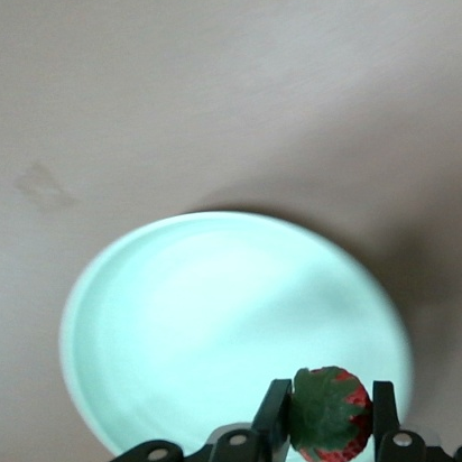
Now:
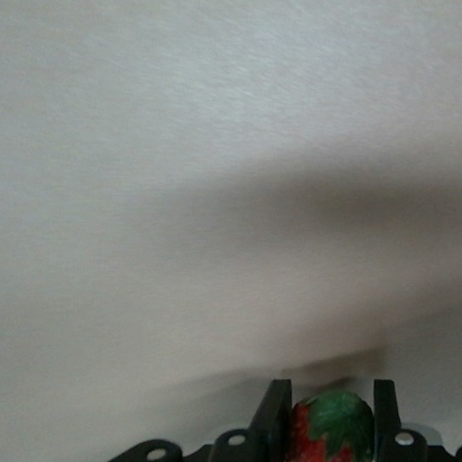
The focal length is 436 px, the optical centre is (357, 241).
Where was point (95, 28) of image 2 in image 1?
out of view
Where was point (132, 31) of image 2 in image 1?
out of view
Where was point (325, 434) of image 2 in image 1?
moved
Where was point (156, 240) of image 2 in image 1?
out of view
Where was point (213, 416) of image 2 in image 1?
out of view
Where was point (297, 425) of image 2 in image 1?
moved
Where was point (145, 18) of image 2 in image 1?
out of view
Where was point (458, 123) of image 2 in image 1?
out of view
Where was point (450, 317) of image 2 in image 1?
out of view
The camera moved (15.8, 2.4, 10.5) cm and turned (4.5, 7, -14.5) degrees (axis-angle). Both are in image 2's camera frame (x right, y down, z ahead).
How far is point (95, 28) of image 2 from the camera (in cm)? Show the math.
Same point in image 1: out of view, so can't triangulate
Depth ≈ 13.4 cm
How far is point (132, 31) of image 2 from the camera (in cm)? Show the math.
Same point in image 1: out of view, so can't triangulate
Depth ≈ 13.4 cm
